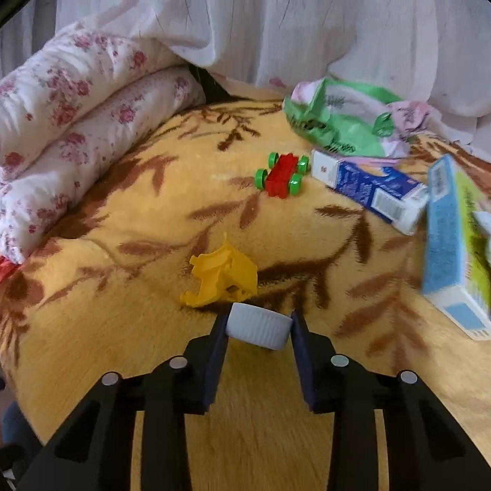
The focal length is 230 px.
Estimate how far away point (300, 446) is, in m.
0.083
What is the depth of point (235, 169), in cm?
23.8
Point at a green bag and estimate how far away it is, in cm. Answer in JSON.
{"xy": [337, 117], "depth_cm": 15.9}
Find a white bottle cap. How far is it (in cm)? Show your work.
Position in the image: (260, 330)
Endpoints: (228, 318), (289, 335)
Apparent size = √((289 - 228)² + (335 - 318)²) = 63 px
True size ≈ 3.0 cm
Distance from the camera = focal length · true size / apparent size = 230 · 3.0 / 63 = 11.0 cm
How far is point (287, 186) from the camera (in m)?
0.197
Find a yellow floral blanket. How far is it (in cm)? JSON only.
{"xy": [144, 302], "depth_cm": 14.6}
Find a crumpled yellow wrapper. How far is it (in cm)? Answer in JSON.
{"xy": [222, 277], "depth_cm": 14.1}
